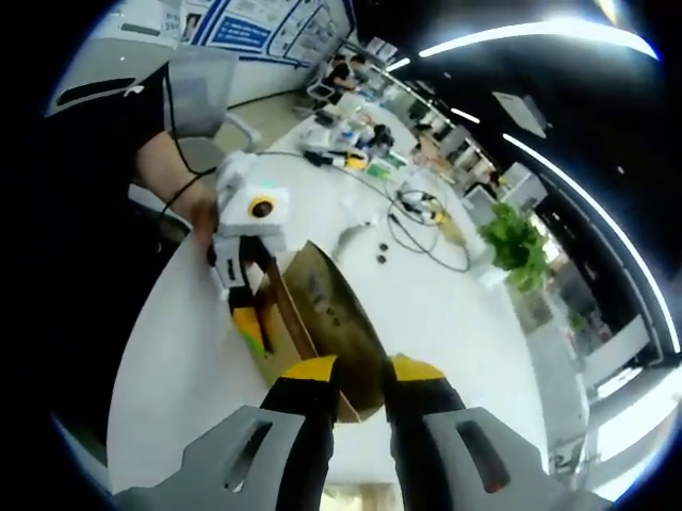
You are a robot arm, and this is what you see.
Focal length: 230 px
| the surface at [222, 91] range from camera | 75 centimetres. |
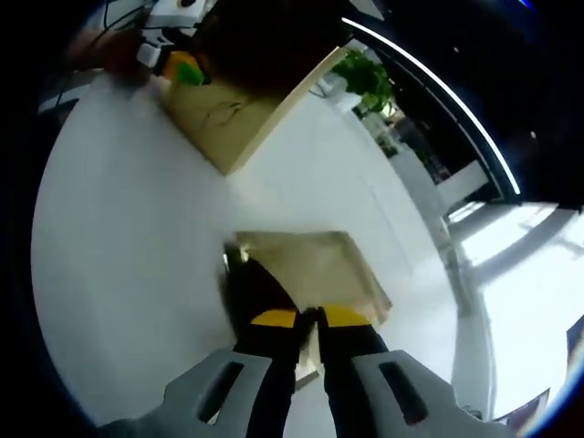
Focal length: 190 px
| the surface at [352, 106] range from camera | 82 centimetres. |
